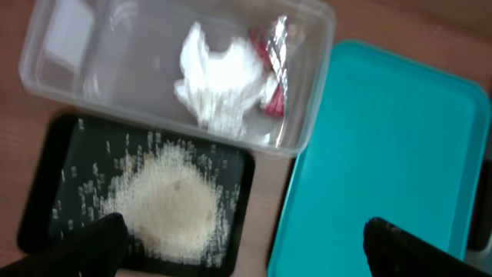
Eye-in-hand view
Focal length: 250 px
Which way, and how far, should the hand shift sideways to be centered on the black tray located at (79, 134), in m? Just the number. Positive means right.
-0.235
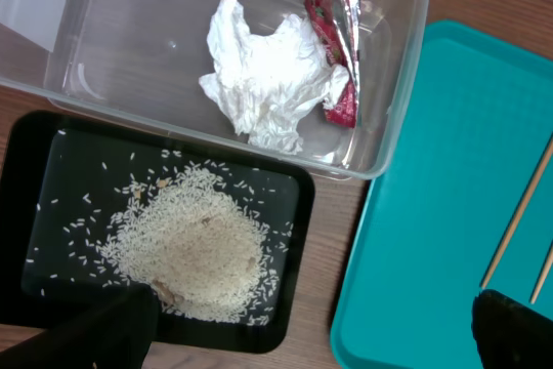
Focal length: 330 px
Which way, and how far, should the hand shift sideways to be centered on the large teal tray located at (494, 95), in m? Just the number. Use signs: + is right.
0.217
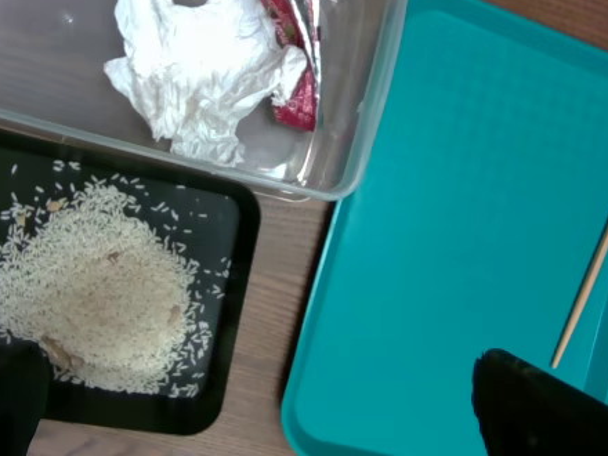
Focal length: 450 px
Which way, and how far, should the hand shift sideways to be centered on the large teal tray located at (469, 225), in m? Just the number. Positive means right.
0.184
